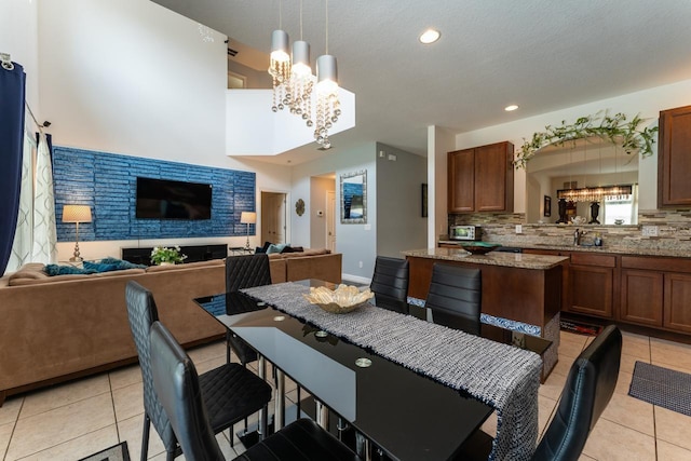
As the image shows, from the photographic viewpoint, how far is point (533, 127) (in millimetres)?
4199

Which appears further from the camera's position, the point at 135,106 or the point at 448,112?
the point at 135,106

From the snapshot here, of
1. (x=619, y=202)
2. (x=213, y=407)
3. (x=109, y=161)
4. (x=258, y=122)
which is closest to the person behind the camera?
(x=213, y=407)

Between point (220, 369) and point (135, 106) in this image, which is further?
point (135, 106)

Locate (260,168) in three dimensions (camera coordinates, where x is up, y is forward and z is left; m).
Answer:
(1.50, 7.25, 2.06)

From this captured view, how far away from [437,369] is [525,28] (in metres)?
2.59

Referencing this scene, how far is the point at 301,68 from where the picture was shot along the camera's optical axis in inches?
73.2

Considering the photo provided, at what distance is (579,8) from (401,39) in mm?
1210

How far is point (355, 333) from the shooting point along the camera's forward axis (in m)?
1.34

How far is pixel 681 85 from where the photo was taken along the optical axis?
318cm

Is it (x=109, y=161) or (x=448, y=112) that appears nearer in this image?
(x=448, y=112)

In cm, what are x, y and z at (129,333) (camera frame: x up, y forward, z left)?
(-83, 242, 176)

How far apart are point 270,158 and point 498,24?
556 cm

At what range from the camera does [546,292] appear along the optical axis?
2350 millimetres

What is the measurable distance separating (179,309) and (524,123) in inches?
194

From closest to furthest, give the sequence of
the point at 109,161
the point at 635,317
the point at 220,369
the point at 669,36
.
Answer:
the point at 220,369, the point at 669,36, the point at 635,317, the point at 109,161

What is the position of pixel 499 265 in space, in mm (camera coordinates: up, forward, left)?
(-293, 2527, -1306)

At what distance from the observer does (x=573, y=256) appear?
11.1 ft

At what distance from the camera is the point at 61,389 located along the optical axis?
7.08ft

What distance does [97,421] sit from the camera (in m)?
1.80

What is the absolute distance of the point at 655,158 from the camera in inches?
132

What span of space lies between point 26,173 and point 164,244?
2504 mm

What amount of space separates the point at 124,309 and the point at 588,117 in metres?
5.44
